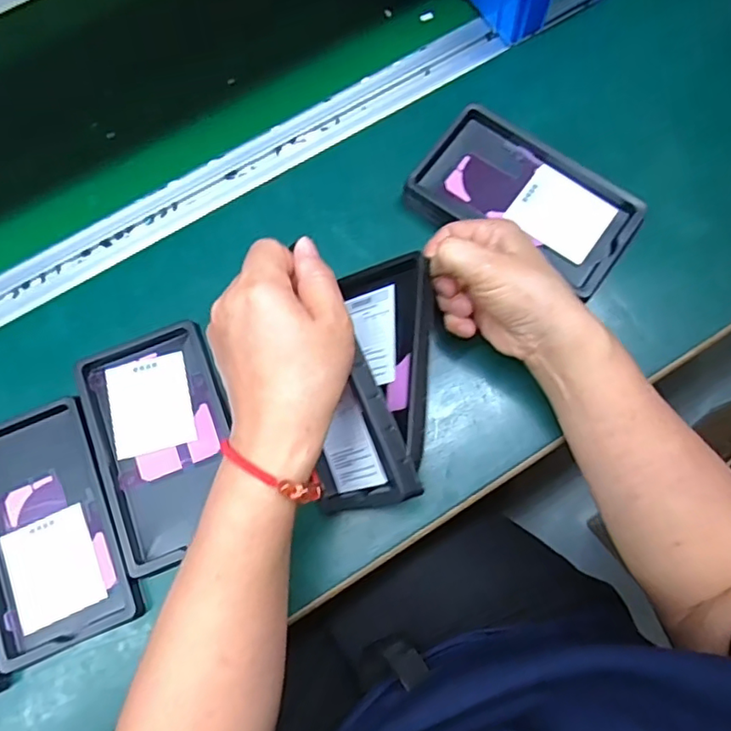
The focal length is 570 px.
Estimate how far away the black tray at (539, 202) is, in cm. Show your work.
Endpoints: (432, 150), (618, 260)
Real size ~ 16.5 cm
Size in pixels = sqrt((618 - 432)**2 + (260 - 150)**2) = 216 px
Distance = focal length * real size / size in pixels = 570 * 16.5 / 216 = 43.5 cm
